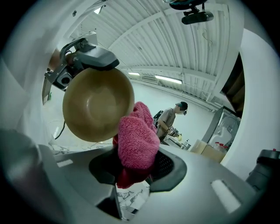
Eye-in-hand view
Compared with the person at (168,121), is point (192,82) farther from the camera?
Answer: yes
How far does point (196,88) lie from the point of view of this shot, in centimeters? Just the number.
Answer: 217.8
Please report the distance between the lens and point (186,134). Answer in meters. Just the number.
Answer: 2.486
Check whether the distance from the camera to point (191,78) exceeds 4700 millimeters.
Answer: no
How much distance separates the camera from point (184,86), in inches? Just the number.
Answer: 102.3
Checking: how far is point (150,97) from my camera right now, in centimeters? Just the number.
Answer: 403.4
